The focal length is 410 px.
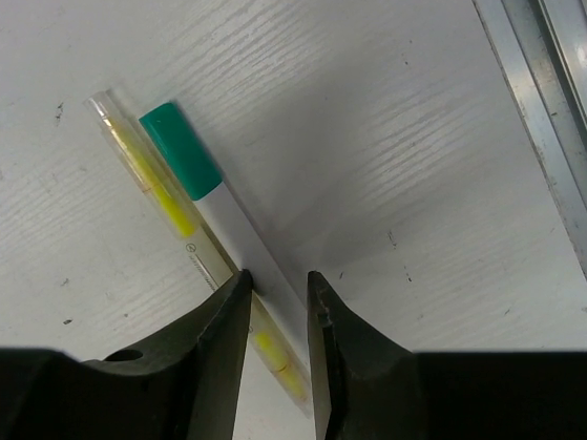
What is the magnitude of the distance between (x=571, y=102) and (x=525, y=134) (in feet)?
0.072

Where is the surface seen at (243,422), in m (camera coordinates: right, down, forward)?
(-0.025, 0.100, 0.198)

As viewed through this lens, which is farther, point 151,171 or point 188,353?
point 151,171

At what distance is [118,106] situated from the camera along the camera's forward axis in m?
0.134

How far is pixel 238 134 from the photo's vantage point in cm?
13.6

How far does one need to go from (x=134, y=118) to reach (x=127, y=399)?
10.9 cm

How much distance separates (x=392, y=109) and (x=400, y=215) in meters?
0.037

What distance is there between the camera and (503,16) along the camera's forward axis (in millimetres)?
125

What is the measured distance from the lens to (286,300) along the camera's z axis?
163mm

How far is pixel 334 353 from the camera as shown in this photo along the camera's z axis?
0.079 m

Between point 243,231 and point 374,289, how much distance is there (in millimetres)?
55

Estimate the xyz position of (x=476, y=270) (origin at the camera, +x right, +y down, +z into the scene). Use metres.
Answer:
(0.068, 0.019, 0.152)

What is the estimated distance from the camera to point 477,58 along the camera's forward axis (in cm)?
12.1

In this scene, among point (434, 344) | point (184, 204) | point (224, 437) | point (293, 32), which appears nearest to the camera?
point (224, 437)

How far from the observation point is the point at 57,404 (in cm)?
3.5

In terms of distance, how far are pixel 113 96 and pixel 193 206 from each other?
0.143 ft

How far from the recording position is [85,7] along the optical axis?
123 mm

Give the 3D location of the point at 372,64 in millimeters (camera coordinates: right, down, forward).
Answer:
(23, -46, 124)

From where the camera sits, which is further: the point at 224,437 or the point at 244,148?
the point at 244,148

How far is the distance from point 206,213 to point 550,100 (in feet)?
0.398

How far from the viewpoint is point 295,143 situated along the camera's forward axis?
136 millimetres

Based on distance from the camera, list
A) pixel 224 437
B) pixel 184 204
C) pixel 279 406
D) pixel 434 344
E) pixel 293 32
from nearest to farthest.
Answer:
pixel 224 437 < pixel 293 32 < pixel 184 204 < pixel 434 344 < pixel 279 406

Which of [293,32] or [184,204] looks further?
[184,204]
